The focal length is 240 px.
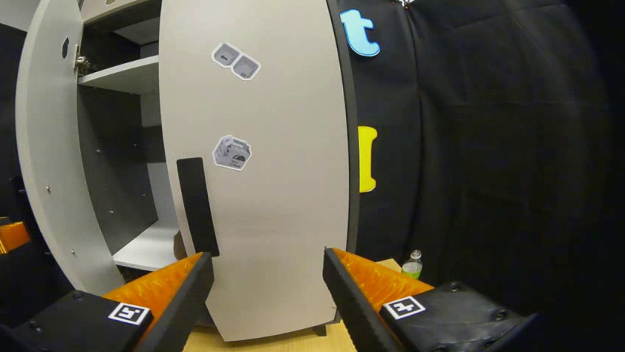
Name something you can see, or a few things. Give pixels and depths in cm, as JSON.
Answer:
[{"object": "small bottle", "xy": [413, 263], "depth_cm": 64.0}]

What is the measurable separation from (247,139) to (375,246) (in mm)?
1104

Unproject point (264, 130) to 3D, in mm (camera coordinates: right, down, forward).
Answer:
(-65, -71, 316)

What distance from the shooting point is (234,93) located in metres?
0.291

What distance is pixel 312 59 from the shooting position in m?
0.309

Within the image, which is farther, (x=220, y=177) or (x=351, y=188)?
(x=351, y=188)

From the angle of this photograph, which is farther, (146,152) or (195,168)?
(146,152)

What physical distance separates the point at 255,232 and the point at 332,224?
0.398 feet

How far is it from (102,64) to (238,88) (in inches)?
14.76

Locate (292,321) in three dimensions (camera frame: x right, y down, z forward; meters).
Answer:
(-0.021, 0.361, 0.429)

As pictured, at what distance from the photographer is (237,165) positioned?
0.316 m

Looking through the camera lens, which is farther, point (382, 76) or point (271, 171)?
point (382, 76)

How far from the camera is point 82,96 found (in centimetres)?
26.8

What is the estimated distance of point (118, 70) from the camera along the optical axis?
0.275 m

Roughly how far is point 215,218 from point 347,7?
119.1 centimetres

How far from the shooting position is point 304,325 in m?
0.444

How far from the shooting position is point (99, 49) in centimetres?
28.3

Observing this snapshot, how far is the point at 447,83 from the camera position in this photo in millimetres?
879
